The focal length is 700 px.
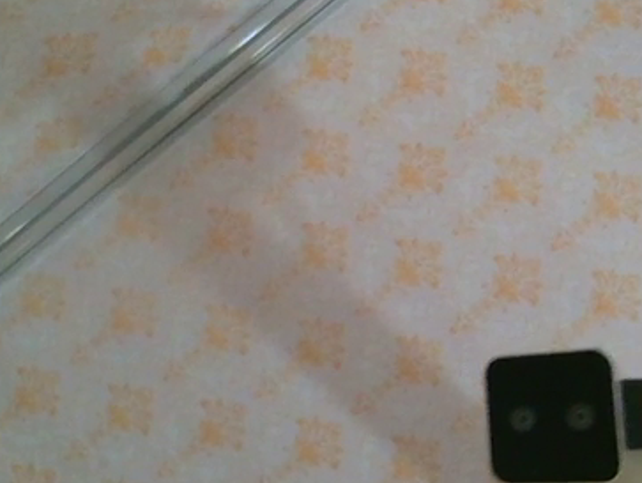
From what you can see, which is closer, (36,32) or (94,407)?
(36,32)

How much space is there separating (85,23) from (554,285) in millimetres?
454

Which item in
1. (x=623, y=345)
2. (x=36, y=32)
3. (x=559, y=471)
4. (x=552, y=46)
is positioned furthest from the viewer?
(x=552, y=46)

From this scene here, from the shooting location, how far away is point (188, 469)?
2.192 feet

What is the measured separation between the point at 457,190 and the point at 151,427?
0.38 metres

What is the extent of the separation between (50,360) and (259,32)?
1.246 ft

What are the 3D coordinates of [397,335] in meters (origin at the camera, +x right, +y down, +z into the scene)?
(0.073, 0.090, 0.657)

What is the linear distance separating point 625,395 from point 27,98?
529 millimetres

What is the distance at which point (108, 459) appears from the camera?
2.239 feet

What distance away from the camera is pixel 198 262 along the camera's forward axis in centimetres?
69.8

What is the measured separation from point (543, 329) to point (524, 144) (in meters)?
0.18

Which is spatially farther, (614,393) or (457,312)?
(457,312)

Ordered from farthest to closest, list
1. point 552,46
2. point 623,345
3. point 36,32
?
point 552,46 → point 623,345 → point 36,32

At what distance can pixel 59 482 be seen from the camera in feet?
2.25

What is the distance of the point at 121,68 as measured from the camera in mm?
633

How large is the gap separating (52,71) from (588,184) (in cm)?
47.5

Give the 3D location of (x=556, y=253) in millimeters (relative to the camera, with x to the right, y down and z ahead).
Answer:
(223, 11, 644)

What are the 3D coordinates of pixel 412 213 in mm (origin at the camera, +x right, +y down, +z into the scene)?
(89, -27, 673)

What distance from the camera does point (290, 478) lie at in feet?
2.14

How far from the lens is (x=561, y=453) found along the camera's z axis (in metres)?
0.20

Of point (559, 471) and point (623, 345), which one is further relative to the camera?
point (623, 345)

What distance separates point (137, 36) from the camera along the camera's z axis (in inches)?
24.23

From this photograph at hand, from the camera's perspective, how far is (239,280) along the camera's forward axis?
2.261 feet
